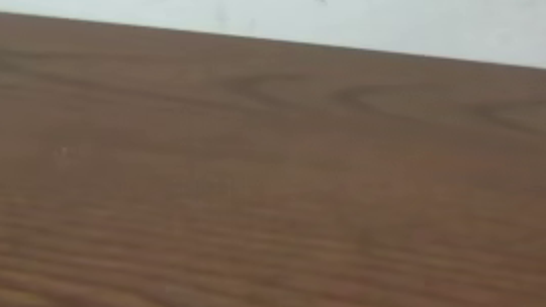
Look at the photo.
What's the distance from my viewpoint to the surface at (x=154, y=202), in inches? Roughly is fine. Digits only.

16

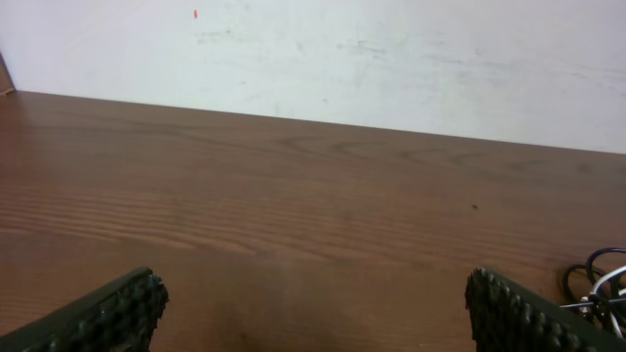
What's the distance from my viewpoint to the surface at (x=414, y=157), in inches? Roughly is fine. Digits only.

21

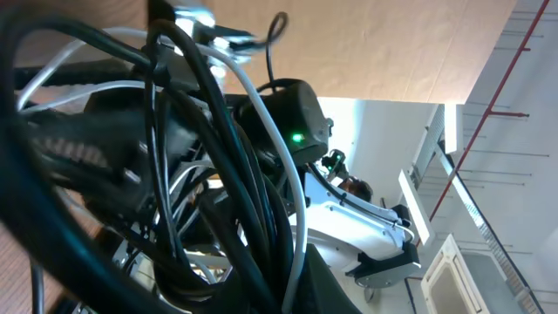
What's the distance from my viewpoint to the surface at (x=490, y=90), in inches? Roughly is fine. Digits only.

114

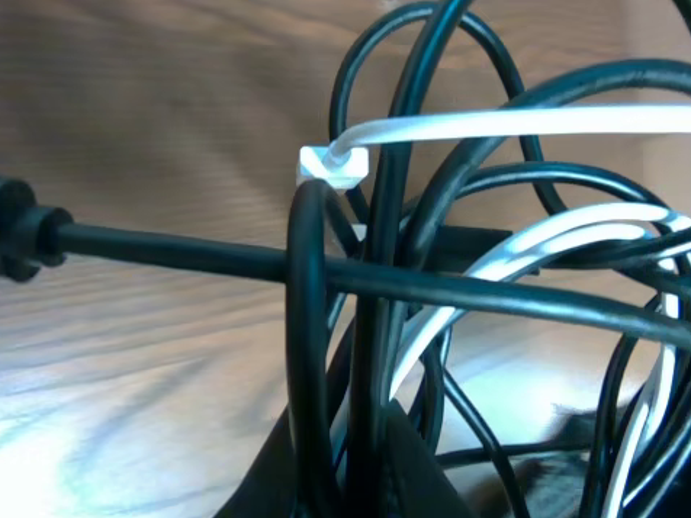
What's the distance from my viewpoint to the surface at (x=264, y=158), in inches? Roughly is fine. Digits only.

11

